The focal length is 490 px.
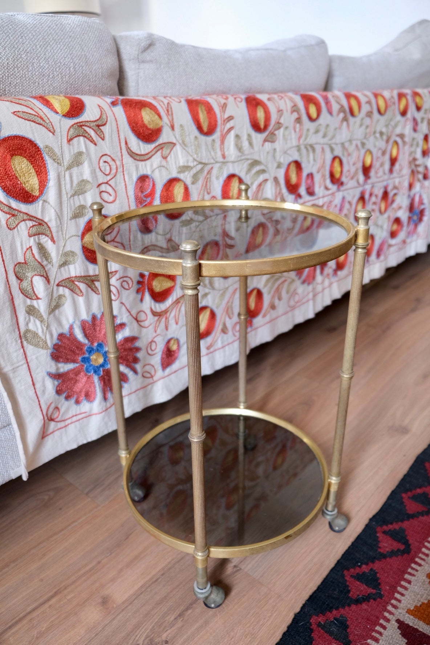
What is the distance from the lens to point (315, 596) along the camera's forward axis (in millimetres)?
666

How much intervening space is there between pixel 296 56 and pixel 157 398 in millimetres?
963

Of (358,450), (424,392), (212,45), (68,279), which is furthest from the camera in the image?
(212,45)

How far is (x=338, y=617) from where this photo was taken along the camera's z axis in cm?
64

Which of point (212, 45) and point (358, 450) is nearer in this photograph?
point (358, 450)

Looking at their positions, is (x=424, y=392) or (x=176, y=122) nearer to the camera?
(x=176, y=122)

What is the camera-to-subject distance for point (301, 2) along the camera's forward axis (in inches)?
91.8

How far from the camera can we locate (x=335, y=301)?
161cm

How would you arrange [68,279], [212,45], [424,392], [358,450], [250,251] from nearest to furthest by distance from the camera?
[250,251] → [68,279] → [358,450] → [424,392] → [212,45]

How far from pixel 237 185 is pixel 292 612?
75 cm

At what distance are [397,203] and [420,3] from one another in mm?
1143

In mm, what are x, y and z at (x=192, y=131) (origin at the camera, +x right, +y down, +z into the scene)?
(-40, -344, 879)

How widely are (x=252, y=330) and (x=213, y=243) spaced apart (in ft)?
1.61

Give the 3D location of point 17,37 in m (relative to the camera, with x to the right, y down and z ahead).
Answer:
(-0.29, -0.42, 0.71)

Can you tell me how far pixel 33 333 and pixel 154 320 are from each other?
24 centimetres

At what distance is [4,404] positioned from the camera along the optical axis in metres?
0.72

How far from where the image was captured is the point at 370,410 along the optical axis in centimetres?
106

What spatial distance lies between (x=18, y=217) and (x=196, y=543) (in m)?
0.51

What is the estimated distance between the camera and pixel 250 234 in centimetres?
70

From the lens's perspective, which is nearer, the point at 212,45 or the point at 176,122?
the point at 176,122

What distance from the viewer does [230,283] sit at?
3.40 ft

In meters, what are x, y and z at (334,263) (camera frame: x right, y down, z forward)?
(0.32, -0.16, 1.33)

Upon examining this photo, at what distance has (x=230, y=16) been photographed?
2580mm
